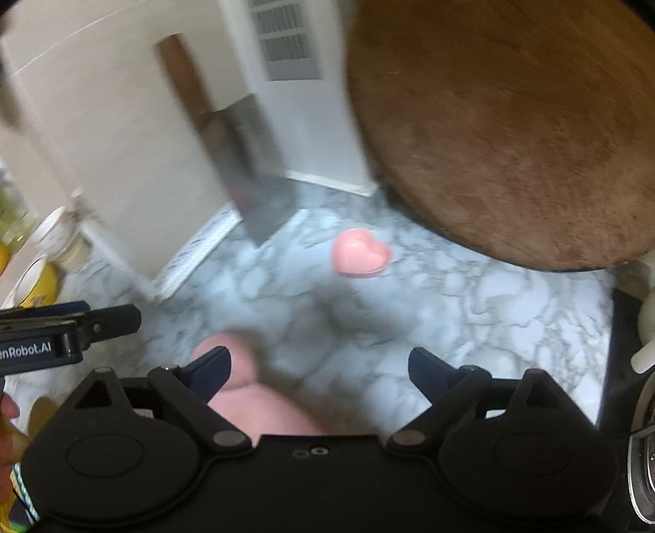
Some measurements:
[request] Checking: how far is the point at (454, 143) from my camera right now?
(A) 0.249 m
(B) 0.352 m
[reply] (A)
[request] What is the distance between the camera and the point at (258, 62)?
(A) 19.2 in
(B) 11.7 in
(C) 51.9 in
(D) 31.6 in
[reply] (B)
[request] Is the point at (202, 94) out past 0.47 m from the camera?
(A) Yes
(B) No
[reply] (B)
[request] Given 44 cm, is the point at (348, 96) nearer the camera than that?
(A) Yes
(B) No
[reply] (A)
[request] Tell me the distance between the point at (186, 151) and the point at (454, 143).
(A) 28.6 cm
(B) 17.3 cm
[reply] (A)
